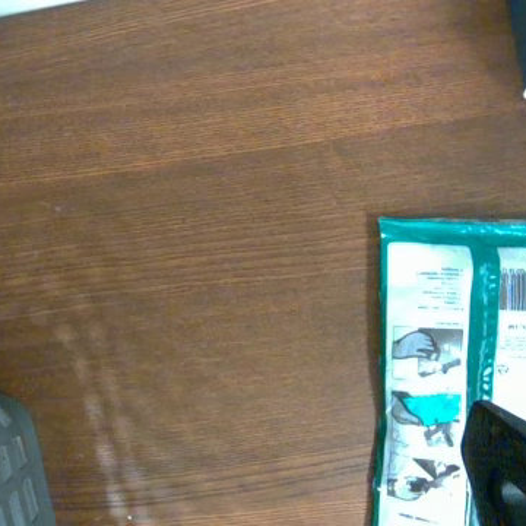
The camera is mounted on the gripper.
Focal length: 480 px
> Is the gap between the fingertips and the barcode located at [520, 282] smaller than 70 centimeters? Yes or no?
Yes
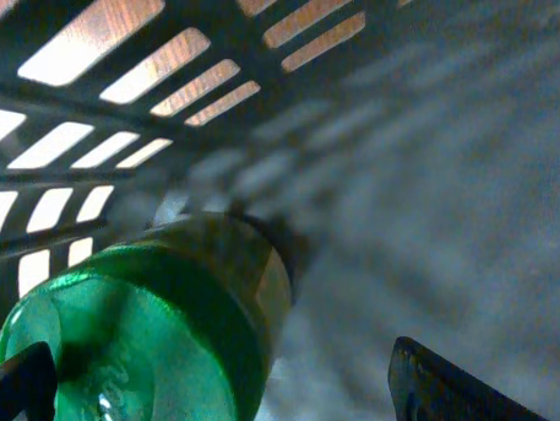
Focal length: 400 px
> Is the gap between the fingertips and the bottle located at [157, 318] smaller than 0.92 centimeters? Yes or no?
No
